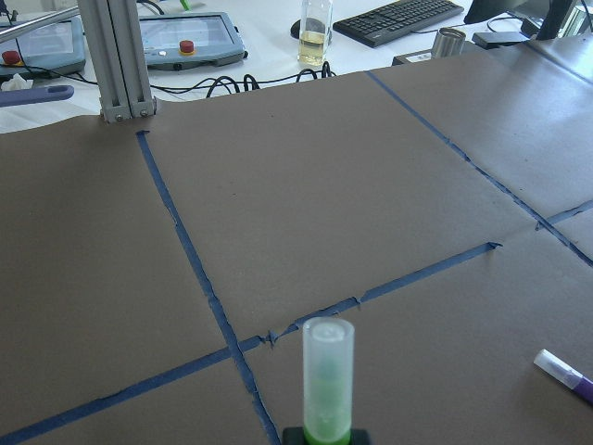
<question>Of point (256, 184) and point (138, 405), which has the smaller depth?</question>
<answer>Point (138, 405).</answer>
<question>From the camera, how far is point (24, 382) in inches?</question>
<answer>13.2 inches.</answer>
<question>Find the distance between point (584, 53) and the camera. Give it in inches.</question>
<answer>35.4 inches.</answer>
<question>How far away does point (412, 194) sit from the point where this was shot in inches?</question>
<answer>21.0 inches.</answer>
